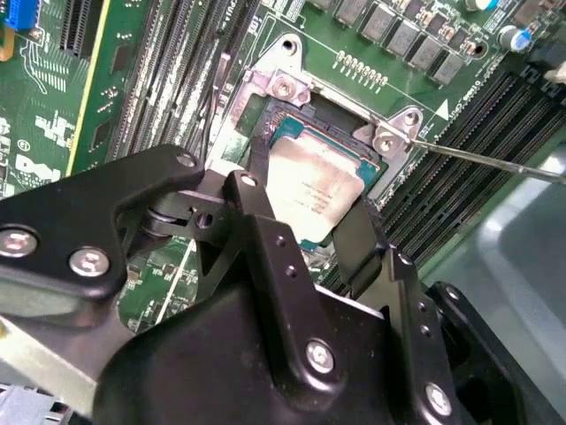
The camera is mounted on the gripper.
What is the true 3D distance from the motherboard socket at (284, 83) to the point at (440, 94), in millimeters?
approx. 61 mm
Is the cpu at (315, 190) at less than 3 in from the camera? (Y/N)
N
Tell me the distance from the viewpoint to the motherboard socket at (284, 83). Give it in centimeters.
approx. 13.0 cm
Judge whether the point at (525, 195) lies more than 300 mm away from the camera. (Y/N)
N
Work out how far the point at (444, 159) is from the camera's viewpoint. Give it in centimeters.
approx. 14.9 cm
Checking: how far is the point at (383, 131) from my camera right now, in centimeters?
approx. 13.9 cm
